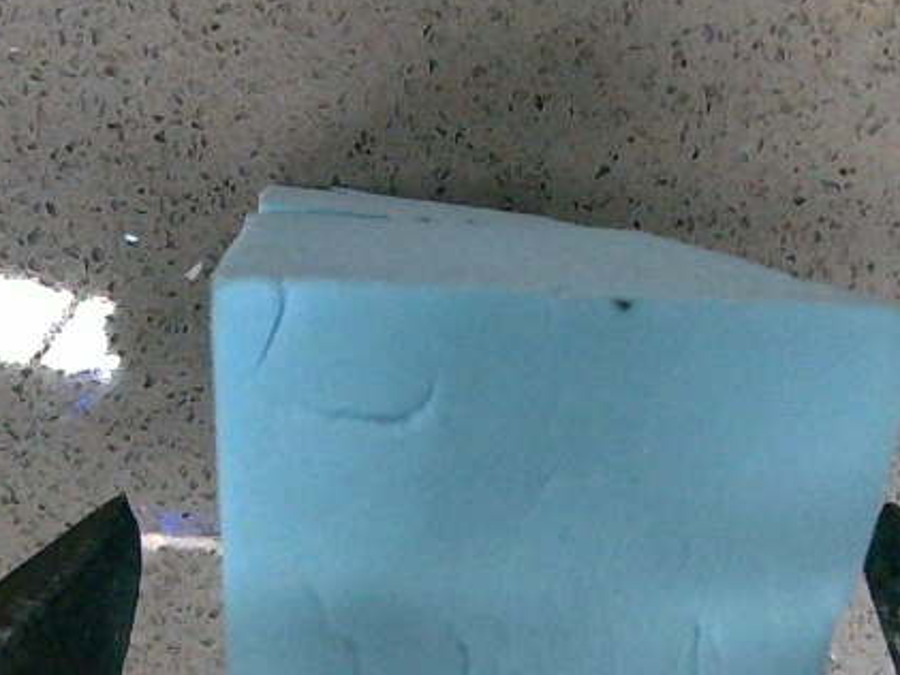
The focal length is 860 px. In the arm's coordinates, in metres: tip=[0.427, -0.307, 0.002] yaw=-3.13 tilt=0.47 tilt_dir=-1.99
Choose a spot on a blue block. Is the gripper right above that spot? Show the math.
Blue block: pixel (556, 473)
Spot straight below the gripper: (506, 534)
Offset right in the picture ~ -0.005 m (measured parallel to the ground, though from here the point appears right of the landing spot)
Offset up in the picture ~ 0.013 m
Picture right, in the arm's axes = (cos(yaw), sin(yaw)) = (cos(-3.13), sin(-3.13)) = (-1.000, -0.012)
Picture up, in the arm's axes = (-sin(yaw), cos(yaw)) = (0.012, -1.000)
Move = offset right * picture right + offset up * picture up = -0.005 * (-1.000, -0.012) + 0.013 * (0.012, -1.000) = (0.005, -0.013) m
New position = tip + move = (0.427, -0.307) + (0.005, -0.013) = (0.432, -0.320) m
Length of the move = sqrt(0.005**2 + (-0.013)**2) = 0.014 m
Lined up (within 0.02 m)? 0.014 < 0.02, so yes
